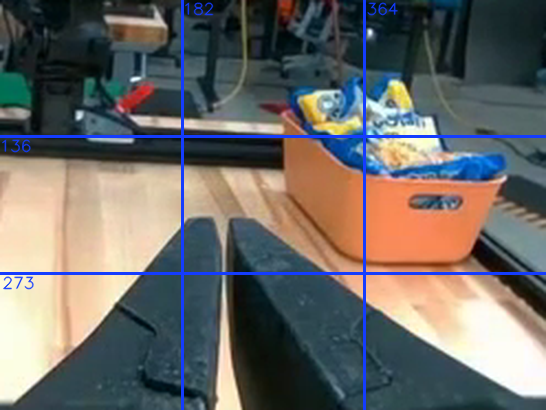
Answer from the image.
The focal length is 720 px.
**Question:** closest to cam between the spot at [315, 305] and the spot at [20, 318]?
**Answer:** The spot at [315, 305].

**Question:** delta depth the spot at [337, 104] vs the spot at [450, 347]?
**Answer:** Around 7.0 inches.

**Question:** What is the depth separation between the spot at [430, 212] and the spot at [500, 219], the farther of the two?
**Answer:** Around 108.8 inches.

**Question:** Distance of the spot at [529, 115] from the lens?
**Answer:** Around 199.9 inches.

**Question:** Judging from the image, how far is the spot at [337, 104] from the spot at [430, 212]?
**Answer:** Around 5.8 inches.

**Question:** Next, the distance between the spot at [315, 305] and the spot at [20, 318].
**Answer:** Around 15.8 inches.

